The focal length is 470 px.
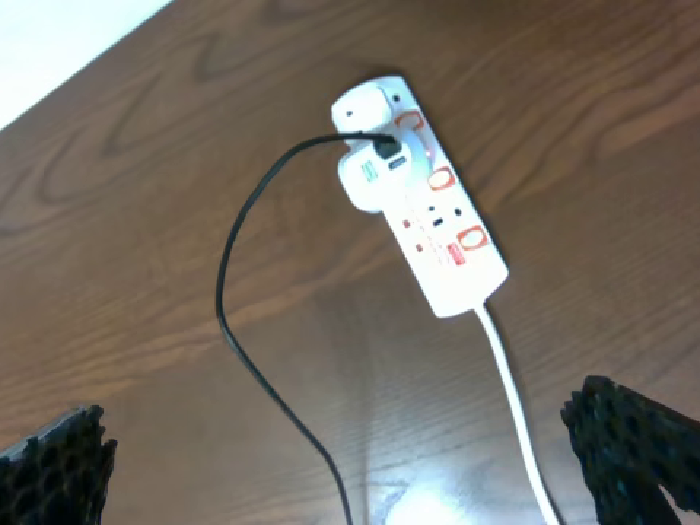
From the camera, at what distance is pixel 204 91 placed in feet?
1.556

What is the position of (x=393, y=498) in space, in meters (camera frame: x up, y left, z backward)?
(-0.202, -0.036, -0.408)

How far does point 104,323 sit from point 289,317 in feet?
0.711

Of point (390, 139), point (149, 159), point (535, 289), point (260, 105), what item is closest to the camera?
point (390, 139)

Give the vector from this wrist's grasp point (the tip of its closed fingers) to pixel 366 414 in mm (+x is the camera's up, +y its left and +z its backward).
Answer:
(-99, -21, -323)

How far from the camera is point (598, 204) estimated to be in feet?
1.246

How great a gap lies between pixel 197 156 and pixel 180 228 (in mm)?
75

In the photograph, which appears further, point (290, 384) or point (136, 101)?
point (136, 101)

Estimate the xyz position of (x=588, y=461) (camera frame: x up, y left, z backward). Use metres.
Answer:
(-0.035, -0.041, -0.085)

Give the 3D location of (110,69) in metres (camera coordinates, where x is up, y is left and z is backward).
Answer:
(0.215, 0.267, -0.507)

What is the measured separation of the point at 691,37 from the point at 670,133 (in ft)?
0.243

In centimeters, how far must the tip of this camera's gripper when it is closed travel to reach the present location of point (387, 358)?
32.6

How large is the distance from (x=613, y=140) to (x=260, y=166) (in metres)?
0.301

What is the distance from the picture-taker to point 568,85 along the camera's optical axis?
390 mm

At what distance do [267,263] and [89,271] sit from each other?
216mm

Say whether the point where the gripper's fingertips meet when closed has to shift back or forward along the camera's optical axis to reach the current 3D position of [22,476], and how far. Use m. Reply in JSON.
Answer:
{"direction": "back", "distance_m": 0.024}

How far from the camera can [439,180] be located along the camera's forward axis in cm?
38.6

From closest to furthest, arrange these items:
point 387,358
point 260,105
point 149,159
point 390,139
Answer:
point 390,139 → point 387,358 → point 260,105 → point 149,159

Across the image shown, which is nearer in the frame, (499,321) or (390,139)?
(390,139)

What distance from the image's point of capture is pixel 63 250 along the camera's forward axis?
0.513 metres

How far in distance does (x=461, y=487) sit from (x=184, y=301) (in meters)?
0.307

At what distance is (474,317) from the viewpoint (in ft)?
1.305

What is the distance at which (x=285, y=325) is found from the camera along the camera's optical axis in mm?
441

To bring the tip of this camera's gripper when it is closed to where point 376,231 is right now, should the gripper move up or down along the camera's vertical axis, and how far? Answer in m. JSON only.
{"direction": "up", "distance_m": 0.062}

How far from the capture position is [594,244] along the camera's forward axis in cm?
37.9

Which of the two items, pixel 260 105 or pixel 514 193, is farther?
pixel 260 105

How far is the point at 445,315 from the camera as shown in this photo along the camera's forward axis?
1.252 ft
